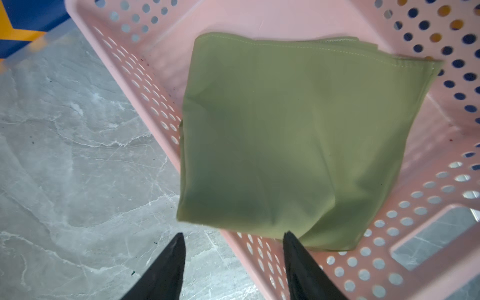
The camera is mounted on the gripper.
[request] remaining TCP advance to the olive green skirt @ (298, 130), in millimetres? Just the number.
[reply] 106
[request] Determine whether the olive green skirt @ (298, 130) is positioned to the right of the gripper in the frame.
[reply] Yes.
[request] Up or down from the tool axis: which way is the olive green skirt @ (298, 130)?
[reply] up
